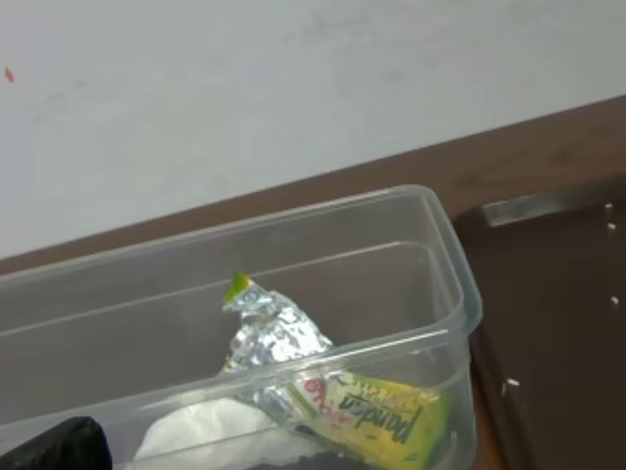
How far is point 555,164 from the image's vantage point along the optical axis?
1.691 ft

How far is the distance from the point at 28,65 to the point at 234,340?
1.190ft

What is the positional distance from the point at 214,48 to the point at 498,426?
1.389 feet

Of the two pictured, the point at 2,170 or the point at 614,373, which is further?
the point at 2,170

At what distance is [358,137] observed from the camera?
61.2 centimetres

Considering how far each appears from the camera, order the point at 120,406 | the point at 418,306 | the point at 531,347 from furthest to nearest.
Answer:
the point at 418,306 > the point at 531,347 > the point at 120,406

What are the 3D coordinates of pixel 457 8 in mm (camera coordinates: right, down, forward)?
(140, -218, 561)

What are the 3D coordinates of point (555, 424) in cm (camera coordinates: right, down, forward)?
(11.8, 9.3, 27.9)

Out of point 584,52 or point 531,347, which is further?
point 584,52

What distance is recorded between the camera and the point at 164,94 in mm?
580

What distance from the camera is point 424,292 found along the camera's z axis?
13.83 inches

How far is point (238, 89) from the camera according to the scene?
58.2 cm

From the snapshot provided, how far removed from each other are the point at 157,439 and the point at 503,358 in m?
0.19

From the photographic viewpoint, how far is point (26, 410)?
40.2cm

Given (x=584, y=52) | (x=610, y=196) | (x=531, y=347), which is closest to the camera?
(x=531, y=347)

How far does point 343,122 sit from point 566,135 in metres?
0.22

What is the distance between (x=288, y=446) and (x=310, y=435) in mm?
11

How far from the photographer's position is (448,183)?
1.767 ft

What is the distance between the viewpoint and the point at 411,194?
32.2 cm

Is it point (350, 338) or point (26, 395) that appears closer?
point (350, 338)

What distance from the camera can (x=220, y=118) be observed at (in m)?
0.59

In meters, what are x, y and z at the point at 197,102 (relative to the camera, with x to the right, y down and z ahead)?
(-0.106, -0.126, 0.585)

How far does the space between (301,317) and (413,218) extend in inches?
3.22
